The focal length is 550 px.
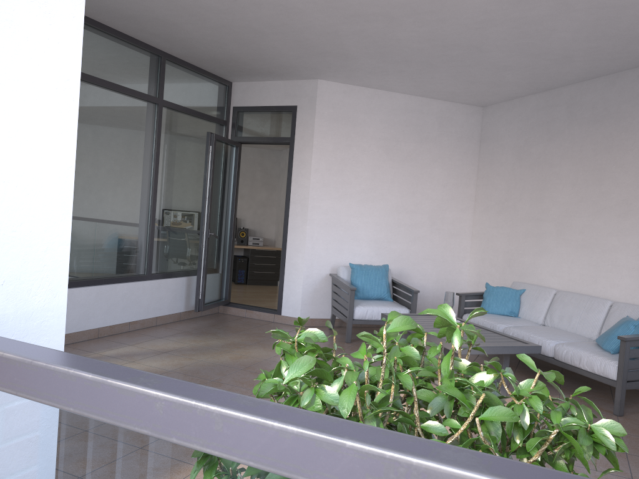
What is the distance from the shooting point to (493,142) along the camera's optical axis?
696cm

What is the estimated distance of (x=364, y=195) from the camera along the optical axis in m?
6.71

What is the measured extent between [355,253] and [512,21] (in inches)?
129

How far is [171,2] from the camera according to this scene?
4355 mm

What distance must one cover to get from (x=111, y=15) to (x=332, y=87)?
8.52 feet

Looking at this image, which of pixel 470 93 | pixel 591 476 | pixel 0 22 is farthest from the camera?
pixel 470 93

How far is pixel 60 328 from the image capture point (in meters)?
1.15

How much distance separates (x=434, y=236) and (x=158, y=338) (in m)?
3.62

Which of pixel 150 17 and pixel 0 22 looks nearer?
pixel 0 22

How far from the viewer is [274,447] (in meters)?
0.52

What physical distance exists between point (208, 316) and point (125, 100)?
270 centimetres

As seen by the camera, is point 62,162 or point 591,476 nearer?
point 62,162

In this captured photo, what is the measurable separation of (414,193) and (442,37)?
8.30 feet

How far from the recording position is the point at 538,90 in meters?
6.16

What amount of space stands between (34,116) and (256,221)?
10.2 metres

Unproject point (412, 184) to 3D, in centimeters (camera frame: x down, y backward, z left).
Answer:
(-69, -693, -117)

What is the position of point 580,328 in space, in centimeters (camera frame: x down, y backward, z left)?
(82, -511, -241)

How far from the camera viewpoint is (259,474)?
21.8 inches

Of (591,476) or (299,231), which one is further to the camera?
(299,231)

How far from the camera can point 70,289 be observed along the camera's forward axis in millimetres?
4905

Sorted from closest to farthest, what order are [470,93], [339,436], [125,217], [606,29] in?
[339,436], [606,29], [125,217], [470,93]

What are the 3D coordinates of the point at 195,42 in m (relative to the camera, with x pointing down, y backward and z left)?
(-1.91, -5.35, 1.20)

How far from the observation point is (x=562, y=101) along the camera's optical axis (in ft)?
19.4
